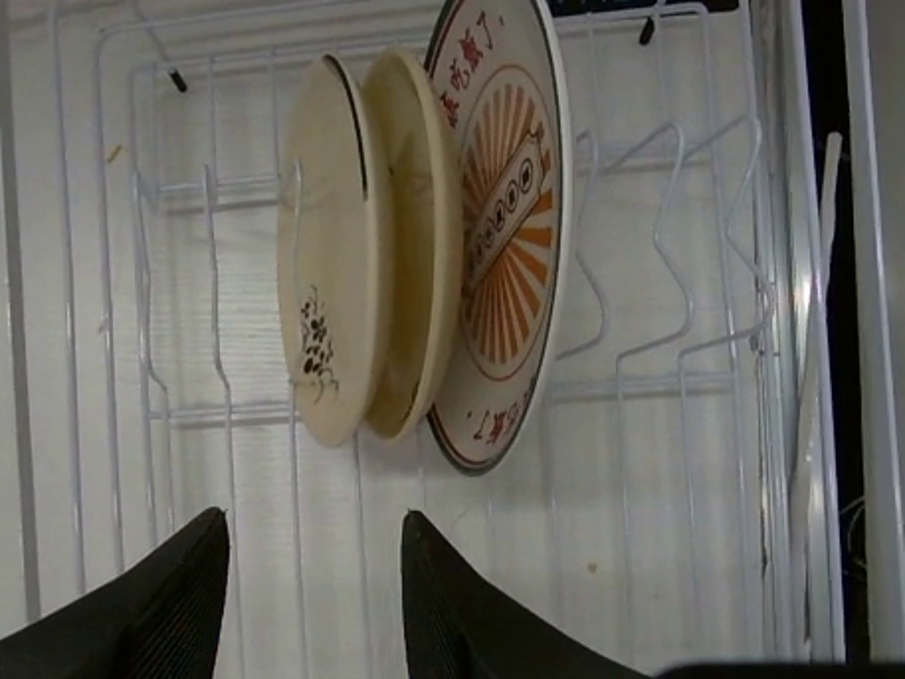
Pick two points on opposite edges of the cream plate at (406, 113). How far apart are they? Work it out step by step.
Real size ≈ 12.5 cm
Edge pixels: (411, 56), (415, 424)
Size in pixels = √((415 - 411)² + (424 - 56)²) = 368 px
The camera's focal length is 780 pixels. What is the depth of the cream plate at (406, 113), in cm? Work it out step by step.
Depth = focal length × real size / size in pixels = 780 × 12.5 / 368 = 26.5 cm
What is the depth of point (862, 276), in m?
0.362
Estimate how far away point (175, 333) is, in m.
0.401
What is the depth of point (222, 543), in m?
0.145
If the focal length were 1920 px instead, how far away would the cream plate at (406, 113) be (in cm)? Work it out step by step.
Depth = focal length × real size / size in pixels = 1920 × 12.5 / 368 = 65.2 cm
